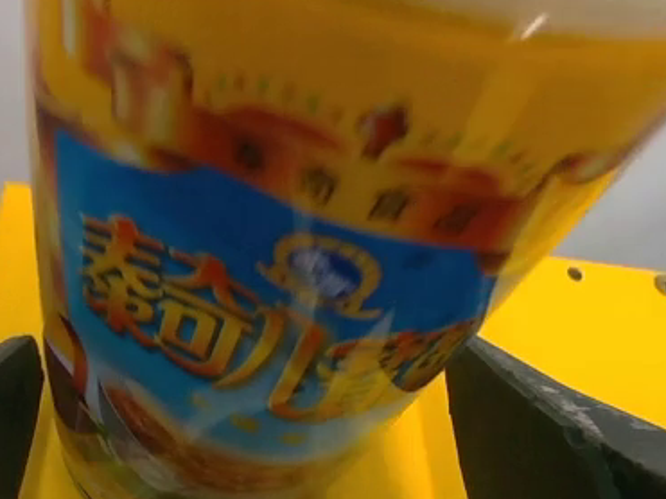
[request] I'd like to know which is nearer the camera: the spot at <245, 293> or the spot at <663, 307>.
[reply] The spot at <245, 293>.
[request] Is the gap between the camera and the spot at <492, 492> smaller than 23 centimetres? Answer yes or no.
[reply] Yes.
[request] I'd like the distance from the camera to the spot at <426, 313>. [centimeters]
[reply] About 6.8 centimetres.
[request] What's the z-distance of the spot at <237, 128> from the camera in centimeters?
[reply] About 5.4 centimetres.
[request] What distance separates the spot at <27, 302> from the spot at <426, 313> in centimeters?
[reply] About 12.7 centimetres.
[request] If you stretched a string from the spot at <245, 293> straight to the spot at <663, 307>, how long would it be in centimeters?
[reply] About 19.2 centimetres.
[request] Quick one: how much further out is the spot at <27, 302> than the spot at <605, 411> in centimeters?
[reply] About 6.1 centimetres.
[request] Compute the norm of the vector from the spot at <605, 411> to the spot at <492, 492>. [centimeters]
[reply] About 3.0 centimetres.
